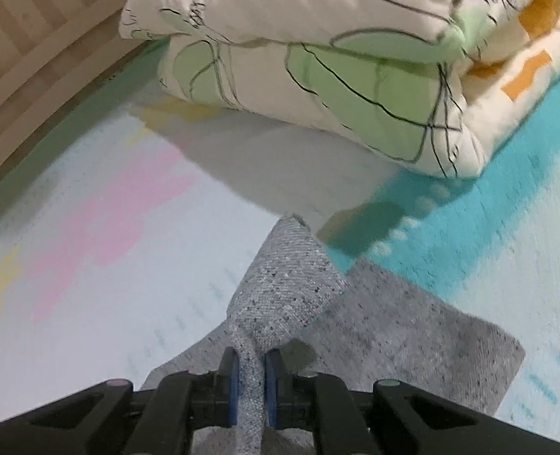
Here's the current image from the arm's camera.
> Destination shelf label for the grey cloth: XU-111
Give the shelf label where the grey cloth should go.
The grey cloth should go to shelf XU-111.
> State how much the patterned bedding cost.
The photo can't show what the patterned bedding cost, so I can't tell.
> How far does the camera sit from the spot at (x=278, y=133)? Tell me briefly.
Somewhere near 43.0 centimeters.
> Range to the point near (x=395, y=338)? Answer in a sentence.
The depth is 21.4 centimeters.
> Is it the case that the spot at (x=43, y=286) is closer to the camera than the spot at (x=20, y=139)? Write 1 for yes and 0 for no.
1
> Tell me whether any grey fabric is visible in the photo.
Yes, there is a piece of grey fabric in view.
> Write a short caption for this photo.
Gripper lifting grey cloth on a bed
> Could you estimate how far the folded cream quilt near (x=344, y=46) is from the camera? Tell me briefly.
Looks like 20.7 centimeters.
